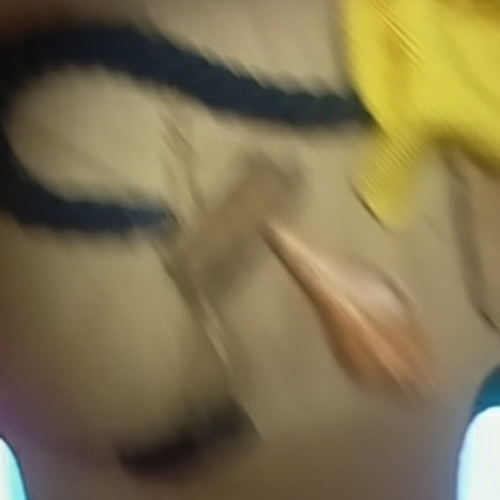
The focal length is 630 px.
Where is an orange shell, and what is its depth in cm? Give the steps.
Pixel: (362, 313)
Endpoints: (321, 321), (390, 279)
Apparent size = √((390 - 321)² + (321 - 279)²) = 81 px
True size ≈ 2.9 cm
Depth = focal length · true size / apparent size = 630 · 2.9 / 81 = 22.6 cm
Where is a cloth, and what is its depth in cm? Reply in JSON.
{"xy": [491, 38], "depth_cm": 22.1}
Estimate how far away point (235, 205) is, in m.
0.22
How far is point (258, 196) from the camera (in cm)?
22.4
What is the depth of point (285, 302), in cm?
22.7
